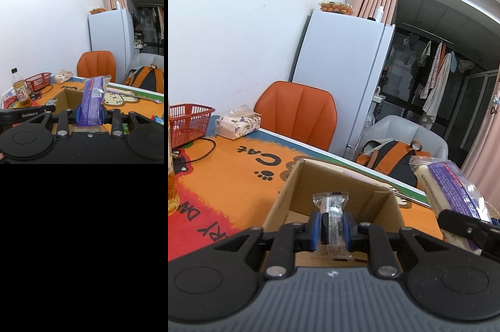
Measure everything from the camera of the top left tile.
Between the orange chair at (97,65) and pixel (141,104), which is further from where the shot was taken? the orange chair at (97,65)
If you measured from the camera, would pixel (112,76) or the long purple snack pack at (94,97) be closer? the long purple snack pack at (94,97)
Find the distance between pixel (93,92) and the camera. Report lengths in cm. 13.9 cm
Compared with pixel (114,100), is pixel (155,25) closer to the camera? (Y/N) N
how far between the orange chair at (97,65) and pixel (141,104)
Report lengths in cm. 86.3 cm
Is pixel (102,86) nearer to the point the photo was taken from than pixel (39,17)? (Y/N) Y
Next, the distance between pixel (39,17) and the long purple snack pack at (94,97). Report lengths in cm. 94.9 cm
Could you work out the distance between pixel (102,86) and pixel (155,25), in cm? 352.2 cm
